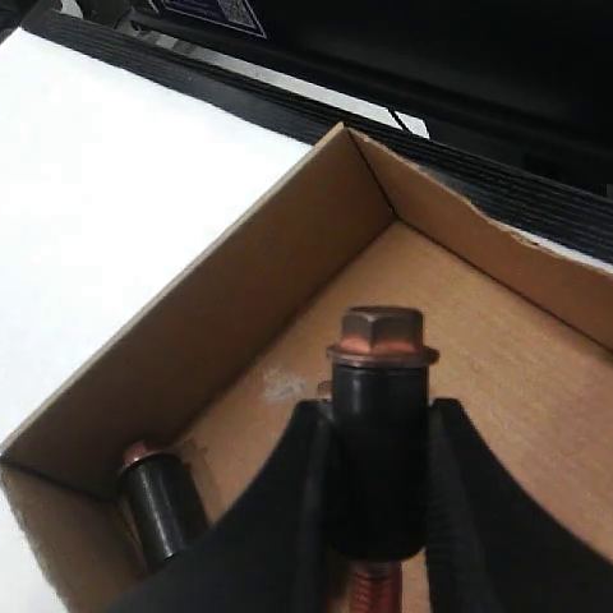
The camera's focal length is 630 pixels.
Query: How wide do my fingers need to spread to hold the sleeve at (378, 499)?
Result: 16 millimeters.
Query: What is the depth value of the sleeved bolt at (381, 382)?
1: 108 millimeters
2: 70 millimeters
Result: 1
Query: What's the overall length of the sleeve at (378, 499)?
1: 44 millimeters
2: 20 millimeters
3: 13 millimeters
4: 29 millimeters
Result: 1
Query: What is the distance between the camera and the sleeve at (378, 499)?
1: 197 millimeters
2: 60 millimeters
3: 108 millimeters
4: 357 millimeters
Result: 3
